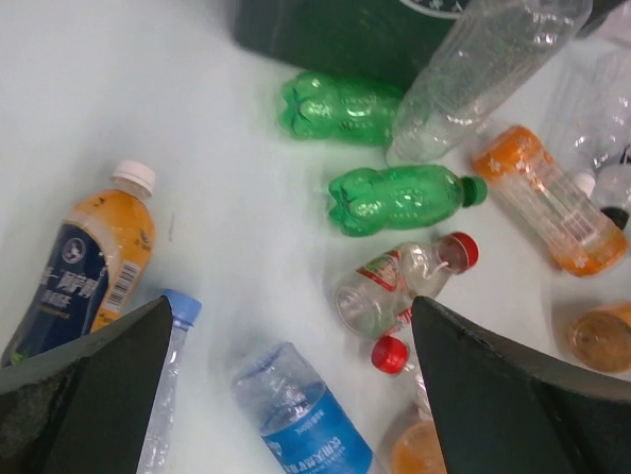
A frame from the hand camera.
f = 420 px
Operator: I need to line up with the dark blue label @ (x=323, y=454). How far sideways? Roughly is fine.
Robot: right 22 millimetres
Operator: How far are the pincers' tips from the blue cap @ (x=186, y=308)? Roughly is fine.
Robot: 182 millimetres
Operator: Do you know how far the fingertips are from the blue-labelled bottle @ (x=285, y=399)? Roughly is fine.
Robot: 171 millimetres
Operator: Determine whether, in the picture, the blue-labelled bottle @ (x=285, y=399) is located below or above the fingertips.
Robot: below
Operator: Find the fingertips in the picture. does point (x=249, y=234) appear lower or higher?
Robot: higher
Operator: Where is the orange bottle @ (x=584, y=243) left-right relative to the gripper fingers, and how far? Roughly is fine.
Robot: right 297 millimetres
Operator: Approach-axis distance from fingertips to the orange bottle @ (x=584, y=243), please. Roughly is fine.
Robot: 194 millimetres
